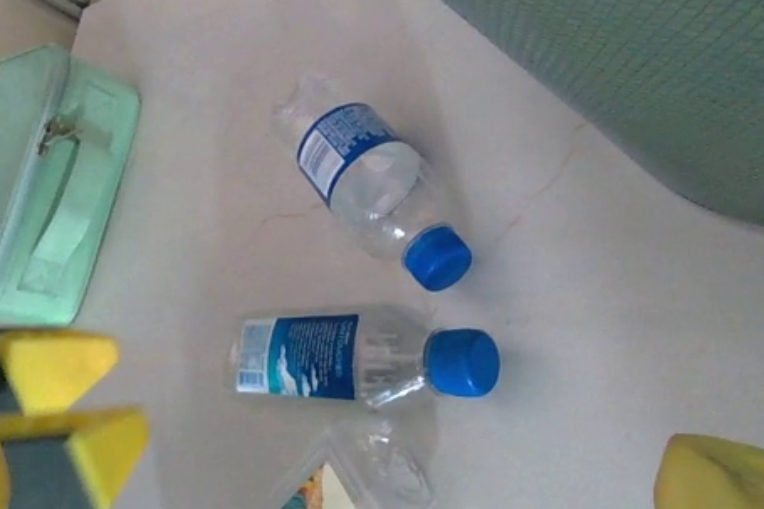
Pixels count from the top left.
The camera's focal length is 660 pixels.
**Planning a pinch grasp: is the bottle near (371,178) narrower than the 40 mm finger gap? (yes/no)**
no

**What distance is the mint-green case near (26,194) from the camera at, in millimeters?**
548 mm

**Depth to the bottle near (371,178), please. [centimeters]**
34.0 cm

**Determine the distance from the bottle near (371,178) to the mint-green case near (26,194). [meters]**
0.343 m

